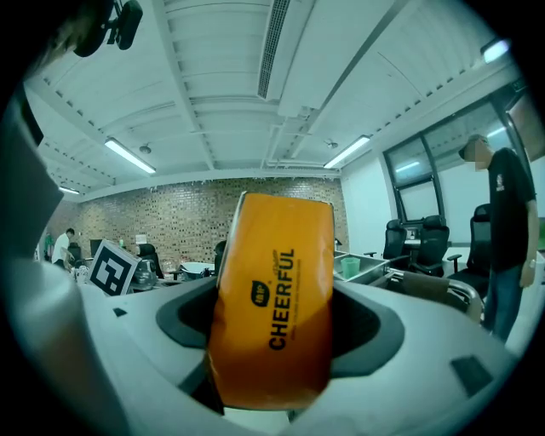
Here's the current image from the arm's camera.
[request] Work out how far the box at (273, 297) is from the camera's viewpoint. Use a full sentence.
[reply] The z-distance from the camera to the box at (273, 297) is 9 cm.
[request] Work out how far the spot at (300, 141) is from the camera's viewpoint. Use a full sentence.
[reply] The z-distance from the camera to the spot at (300, 141) is 212 cm.
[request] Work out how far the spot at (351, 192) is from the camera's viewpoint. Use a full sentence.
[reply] The z-distance from the camera to the spot at (351, 192) is 300 cm.
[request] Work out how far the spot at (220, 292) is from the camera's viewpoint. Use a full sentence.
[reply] The z-distance from the camera to the spot at (220, 292) is 9 cm.
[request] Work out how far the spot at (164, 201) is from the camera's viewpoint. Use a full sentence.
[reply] The z-distance from the camera to the spot at (164, 201) is 249 cm.
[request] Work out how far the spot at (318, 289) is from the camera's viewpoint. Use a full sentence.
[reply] The z-distance from the camera to the spot at (318, 289) is 9 cm.
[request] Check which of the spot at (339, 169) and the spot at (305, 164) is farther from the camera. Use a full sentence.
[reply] Given the spot at (339, 169) and the spot at (305, 164), the farther one from the lens is the spot at (339, 169).
